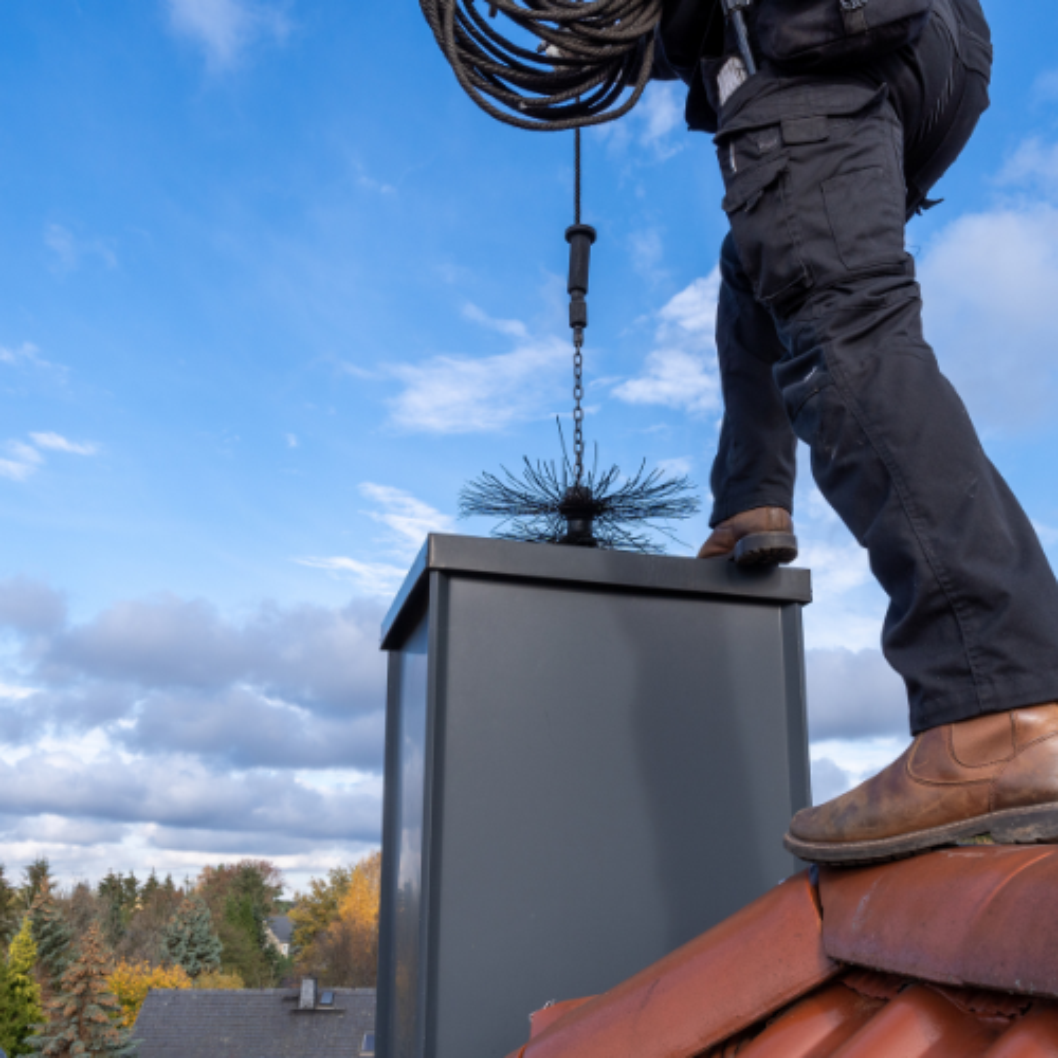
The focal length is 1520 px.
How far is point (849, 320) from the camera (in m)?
1.878
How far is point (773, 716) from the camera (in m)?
2.493
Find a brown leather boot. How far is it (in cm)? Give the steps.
Position in the image: (754, 538)
Endpoints: (703, 544), (792, 534)
Apparent size = √((792 - 703)² + (544 - 534)²) = 90 px
True size ≈ 14.5 cm
Depth = focal length · true size / apparent size = 1520 · 14.5 / 90 = 244.9 cm
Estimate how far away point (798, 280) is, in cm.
192.4
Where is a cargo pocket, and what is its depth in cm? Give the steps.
Position in the image: (767, 229)
Endpoints: (728, 144), (781, 301)
Apparent size = √((781 - 728)² + (301 - 144)²) = 166 px
True size ≈ 21.3 cm
Depth = focal length · true size / apparent size = 1520 · 21.3 / 166 = 195.0 cm
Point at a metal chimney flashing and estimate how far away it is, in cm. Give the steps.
Position in the image: (585, 572)
Endpoints: (407, 576), (809, 576)
Apparent size = 809 - 407 = 402 px
True size ≈ 65.0 cm
Depth = focal length · true size / apparent size = 1520 · 65.0 / 402 = 245.8 cm
